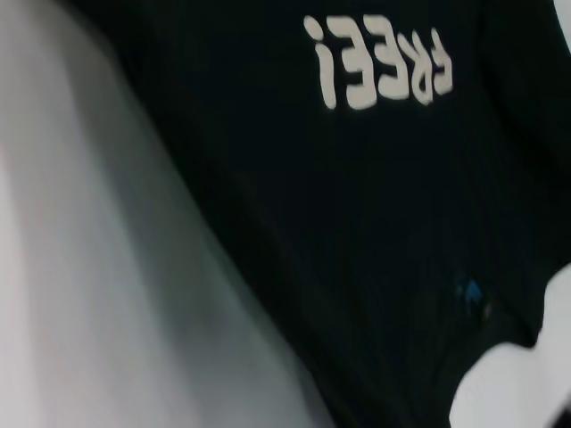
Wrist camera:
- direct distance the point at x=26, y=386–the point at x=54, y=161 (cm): 7
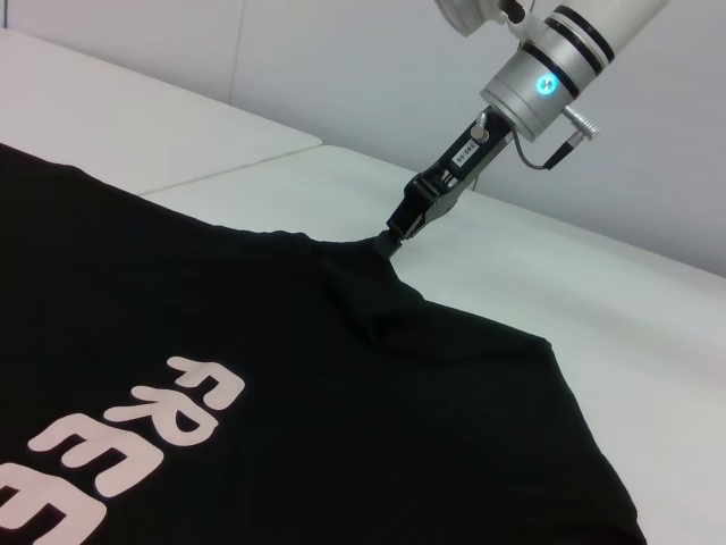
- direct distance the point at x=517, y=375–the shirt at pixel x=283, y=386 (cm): 16
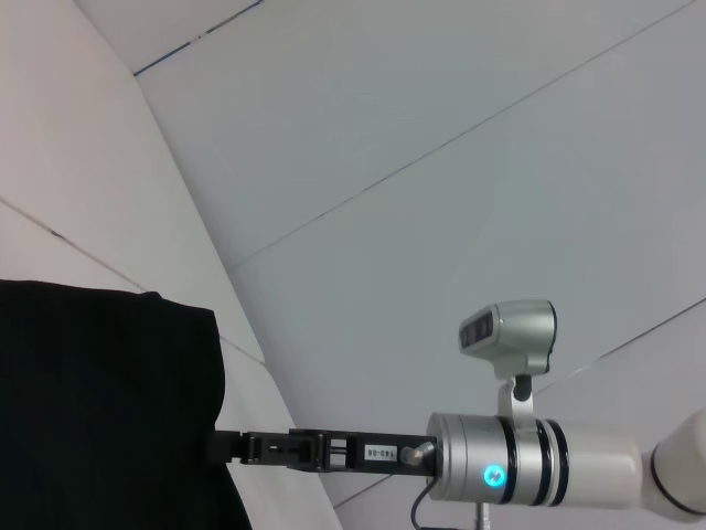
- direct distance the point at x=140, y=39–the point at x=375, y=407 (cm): 67
